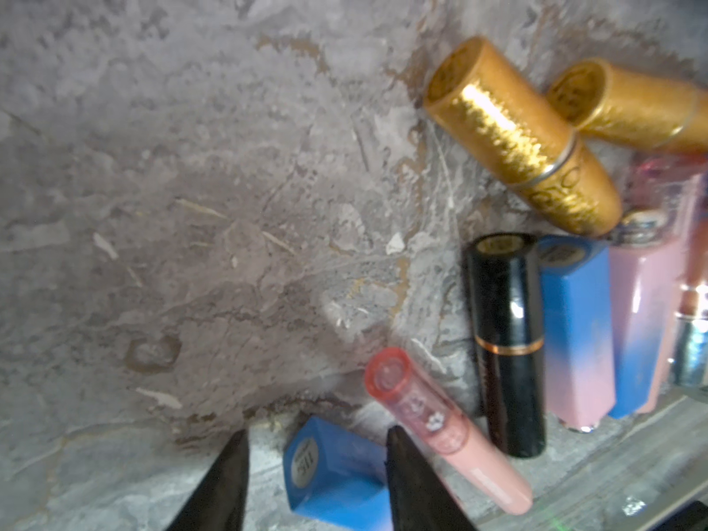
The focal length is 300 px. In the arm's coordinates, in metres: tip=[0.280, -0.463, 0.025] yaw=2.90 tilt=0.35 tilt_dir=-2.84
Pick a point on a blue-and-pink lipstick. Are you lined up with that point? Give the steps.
Blue-and-pink lipstick: at (332, 477)
Where the gripper would land: (318, 439)
Offset right in the image ≈ 0.000 m
Offset up in the image ≈ 0.000 m
Image right, in the arm's axes = (cos(yaw), sin(yaw)) = (cos(2.90), sin(2.90)) = (-0.971, 0.239)
Image up, in the arm's axes = (-sin(yaw), cos(yaw)) = (-0.239, -0.971)
Move = offset right * image right + offset up * image up = 0.000 * (-0.971, 0.239) + 0.000 * (-0.239, -0.971) = (0.000, 0.000) m
Target = tip + move = (0.280, -0.463) + (0.000, 0.000) = (0.280, -0.463) m
Length of the move = sqrt(0.000^2 + 0.000^2) = 0.000 m
Lined up (within 0.02 m)? 0.000 < 0.02, so yes
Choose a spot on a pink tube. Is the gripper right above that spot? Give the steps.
Pink tube: at (443, 432)
Where the gripper would land: (318, 439)
Offset right in the image ≈ 0.039 m
Offset up in the image ≈ 0.001 m
Image right, in the arm's axes = (cos(yaw), sin(yaw)) = (cos(2.90), sin(2.90)) = (-0.971, 0.239)
Image up, in the arm's axes = (-sin(yaw), cos(yaw)) = (-0.239, -0.971)
Move = offset right * image right + offset up * image up = 0.039 * (-0.971, 0.239) + 0.001 * (-0.239, -0.971) = (-0.038, 0.008) m
Target = tip + move = (0.280, -0.463) + (-0.038, 0.008) = (0.242, -0.455) m
Length of the move = sqrt((-0.038)^2 + 0.008^2) = 0.039 m
Lined up (within 0.02 m)? 0.039 >= 0.02, so no
